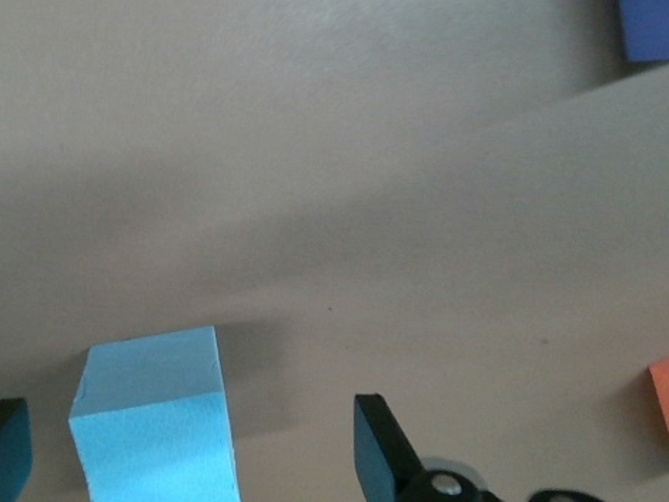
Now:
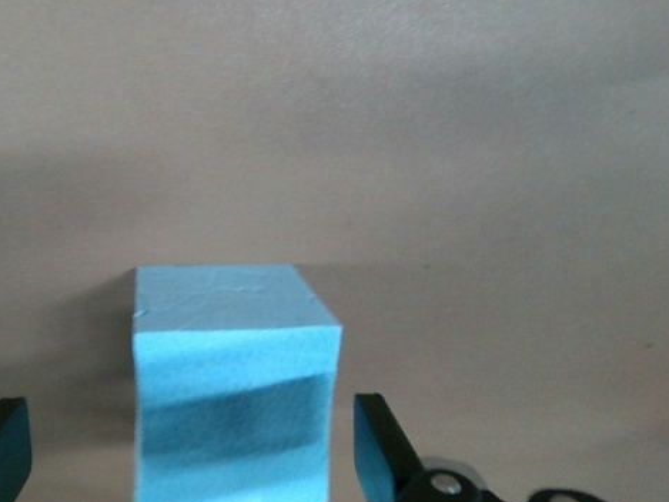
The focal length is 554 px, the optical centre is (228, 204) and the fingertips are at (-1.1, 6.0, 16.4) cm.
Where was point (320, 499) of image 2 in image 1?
out of view
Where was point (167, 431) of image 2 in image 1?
[109, 483]
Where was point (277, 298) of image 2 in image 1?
[186, 368]
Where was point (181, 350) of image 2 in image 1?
[104, 427]
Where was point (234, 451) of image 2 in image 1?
[160, 493]
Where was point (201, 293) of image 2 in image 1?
[130, 369]
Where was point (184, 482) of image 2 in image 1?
out of view
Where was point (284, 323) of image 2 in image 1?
[183, 393]
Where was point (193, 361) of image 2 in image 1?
[114, 434]
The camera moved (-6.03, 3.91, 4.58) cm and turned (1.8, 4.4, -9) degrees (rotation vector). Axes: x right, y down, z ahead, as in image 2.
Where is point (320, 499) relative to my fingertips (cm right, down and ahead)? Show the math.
Match in image 1: out of view, so can't triangulate
Depth ≈ 15.9 cm
Right of the camera = (x − centre x) × depth / focal length = (320 − 228) × 15.9 / 554 = 2.6 cm
Down from the camera = (y − centre y) × depth / focal length = (499 − 204) × 15.9 / 554 = 8.5 cm
From the fingertips = (right, down, depth) − fingertips = (2.6, 8.5, 15.9) − (-1.1, 6.0, 16.4) = (3.7, 2.5, -0.5) cm
Would the fingertips close on that exact spot? no
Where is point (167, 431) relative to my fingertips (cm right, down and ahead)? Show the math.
Match in image 1: (109, 483)
Lens distortion: small
With the camera's turn undone = (109, 483) rotated by (-1.8, -4.4, 9) degrees = (16, 485)
Disparity in x = 16 − 167 = -151 px
Pixels from centre = 16 − 228 = -212 px
Depth = (focal length × move right − pixels from centre × move ahead) / disparity = (554 × (-6.03) − (-212) × 4.58) / (-151) = (-3340.62 − (-970.96)) / (-151) = -2369.66 / (-151) = 15.7 cm
Right of the camera = (x − centre x) × depth / focal length = (167 − 228) × 15.7 / 554 = -1.7 cm
Down from the camera = (y − centre y) × depth / focal length = (431 − 204) × 15.7 / 554 = 6.4 cm
From the fingertips = (right, down, depth) − fingertips = (-1.7, 6.4, 15.7) − (-1.1, 6.0, 16.4) = (-0.6, 0.4, -0.7) cm
Would the fingertips close on that exact spot? yes
